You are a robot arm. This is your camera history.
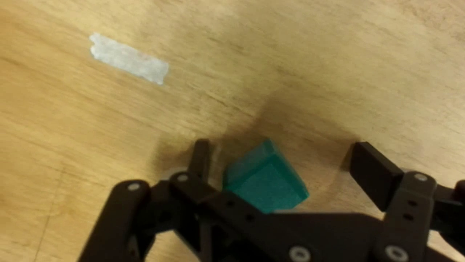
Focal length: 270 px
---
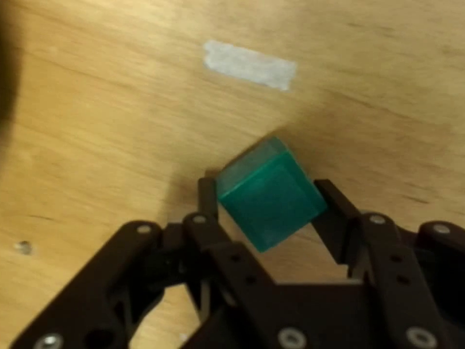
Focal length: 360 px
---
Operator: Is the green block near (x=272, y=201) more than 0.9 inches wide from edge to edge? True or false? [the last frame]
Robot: True.
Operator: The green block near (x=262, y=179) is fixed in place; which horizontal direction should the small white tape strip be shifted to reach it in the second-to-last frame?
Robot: Right.
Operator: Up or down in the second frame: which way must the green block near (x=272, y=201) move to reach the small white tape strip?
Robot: Up.
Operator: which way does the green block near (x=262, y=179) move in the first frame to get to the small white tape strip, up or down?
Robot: Up.
